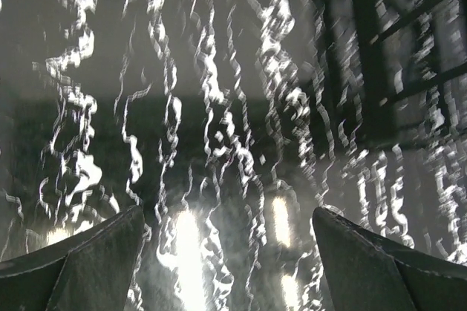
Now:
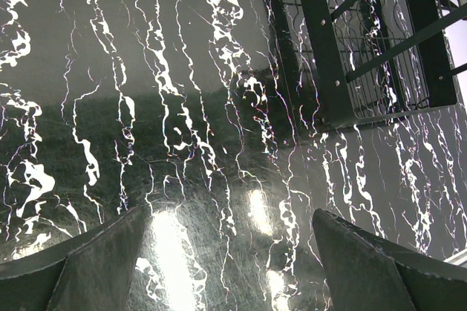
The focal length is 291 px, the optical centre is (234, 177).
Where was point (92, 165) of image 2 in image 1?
[136, 162]
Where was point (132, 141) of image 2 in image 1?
[176, 142]
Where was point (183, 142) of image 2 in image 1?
[224, 147]
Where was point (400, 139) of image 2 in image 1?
[444, 163]
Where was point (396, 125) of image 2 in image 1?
[441, 148]
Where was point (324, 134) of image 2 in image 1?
[364, 151]
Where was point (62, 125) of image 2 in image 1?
[114, 120]
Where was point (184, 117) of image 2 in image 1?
[226, 123]
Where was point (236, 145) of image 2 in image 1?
[275, 154]
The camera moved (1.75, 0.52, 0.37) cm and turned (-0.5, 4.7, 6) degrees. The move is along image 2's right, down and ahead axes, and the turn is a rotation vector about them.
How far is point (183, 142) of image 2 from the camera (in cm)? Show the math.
Match in image 1: (224, 147)
Lens distortion: small
With the camera's turn undone = (224, 147) rotated by (0.5, -4.7, -6) degrees = (197, 147)
Disparity in x = 197 − 183 = 14 px
Pixels from centre = 197 − 234 = -37 px
Depth = (focal length × move right − pixels from centre × move ahead) ÷ disparity = (291 × 1.75 − (-37) × 0.37) ÷ 14 = (509.25 − (-13.69)) ÷ 14 = 522.94 ÷ 14 = 37.4 cm
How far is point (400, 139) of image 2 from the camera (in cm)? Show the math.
Match in image 1: (444, 163)
Lens distortion: small
With the camera's turn undone = (444, 163) rotated by (0.5, -4.7, -6) degrees = (407, 142)
Disparity in x = 407 − 400 = 7 px, too small to triangulate
Depth by eye ≈ 56.5 cm
